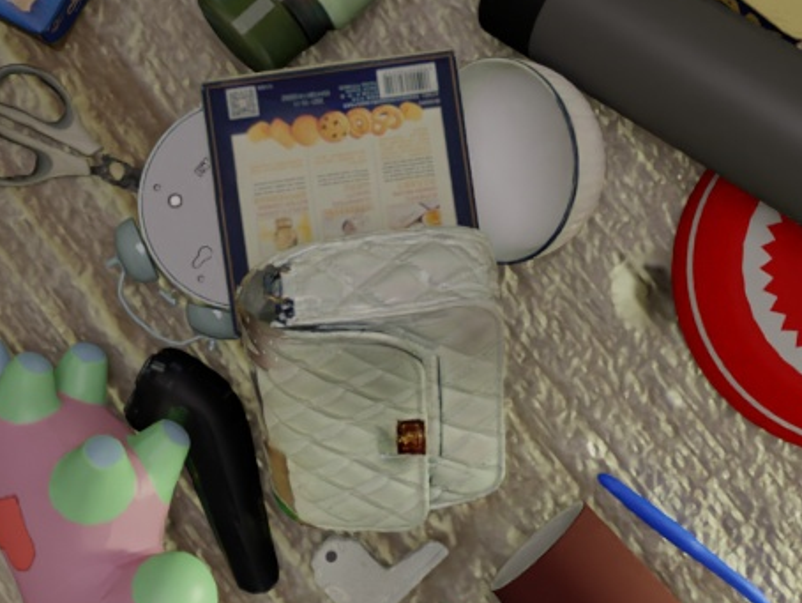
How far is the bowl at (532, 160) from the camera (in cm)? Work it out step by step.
Opposite edges: (513, 58), (542, 256)
Actual size ≈ 11.5 cm
Size in pixels = √((542 - 513)² + (256 - 58)²) = 200 px
Focal length ≈ 1620 px
Distance from the camera = focal length · actual size / size in pixels = 1620 · 11.5 / 200 = 93.2 cm
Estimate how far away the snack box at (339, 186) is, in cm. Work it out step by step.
Opposite edges: (213, 186), (467, 153)
Actual size ≈ 14.3 cm
Size in pixels = √((467 - 213)² + (186 - 153)²) = 256 px
Distance from the camera = focal length · actual size / size in pixels = 1620 · 14.3 / 256 = 90.5 cm
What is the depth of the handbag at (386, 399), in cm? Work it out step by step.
Opposite edges: (371, 233), (369, 532)
Actual size ≈ 16.0 cm
Size in pixels = √((371 - 369)² + (532 - 233)²) = 299 px
Distance from the camera = focal length · actual size / size in pixels = 1620 · 16.0 / 299 = 86.7 cm
